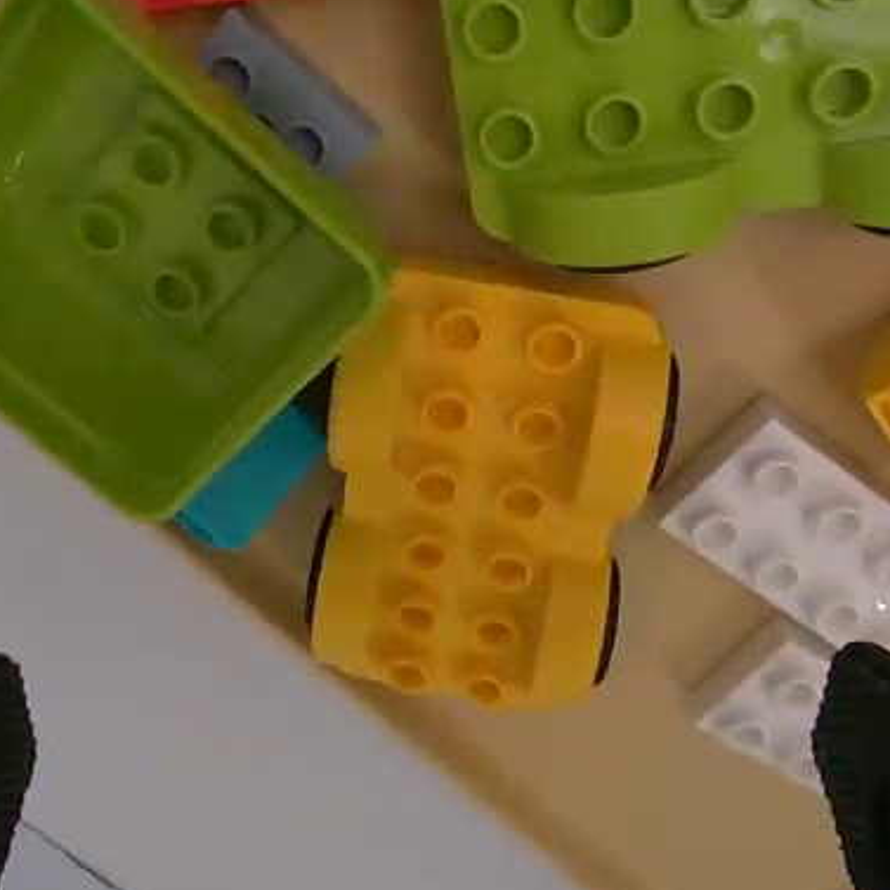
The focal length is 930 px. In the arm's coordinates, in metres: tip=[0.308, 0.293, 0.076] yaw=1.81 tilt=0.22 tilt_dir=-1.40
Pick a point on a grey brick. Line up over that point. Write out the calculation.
Grey brick: at (289, 88)
Going straight down, the gripper lands at: (519, 376)
Gap right in the picture: about -0.043 m
Gap up in the picture: about 0.047 m
Picture right, in the arm's axes = (cos(yaw), sin(yaw)) = (cos(1.81), sin(1.81)) = (-0.237, 0.972)
Picture up, in the arm's axes = (-sin(yaw), cos(yaw)) = (-0.972, -0.237)
Move = gap right * picture right + gap up * picture up = -0.043 * (-0.237, 0.972) + 0.047 * (-0.972, -0.237) = (-0.035, -0.053) m
Goal = tip + move = (0.308, 0.293) + (-0.035, -0.053) = (0.273, 0.240) m
Length of the move = sqrt((-0.035)^2 + (-0.053)^2) = 0.064 m
Lined up to begin with (within 0.02 m)? 0.064 >= 0.02, so no
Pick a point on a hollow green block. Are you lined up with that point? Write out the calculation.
Hollow green block: at (97, 241)
Going straight down, the gripper lands at: (519, 376)
Gap right in the picture: about -0.070 m
Gap up in the picture: about 0.024 m
Picture right, in the arm's axes = (cos(yaw), sin(yaw)) = (cos(1.81), sin(1.81)) = (-0.237, 0.972)
Picture up, in the arm's axes = (-sin(yaw), cos(yaw)) = (-0.972, -0.237)
Move = gap right * picture right + gap up * picture up = -0.070 * (-0.237, 0.972) + 0.024 * (-0.972, -0.237) = (-0.007, -0.074) m
Goal = tip + move = (0.308, 0.293) + (-0.007, -0.074) = (0.301, 0.219) m
Length of the move = sqrt((-0.007)^2 + (-0.074)^2) = 0.074 m
Lined up (within 0.02 m)? 0.074 >= 0.02, so no
